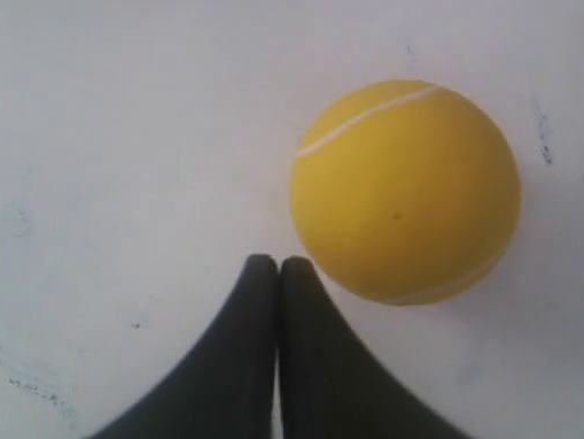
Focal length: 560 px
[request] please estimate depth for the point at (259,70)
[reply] 17.9 centimeters
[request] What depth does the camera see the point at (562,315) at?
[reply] 19.0 centimeters
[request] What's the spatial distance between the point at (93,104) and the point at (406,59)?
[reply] 10.2 centimeters
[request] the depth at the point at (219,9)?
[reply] 17.8 centimeters
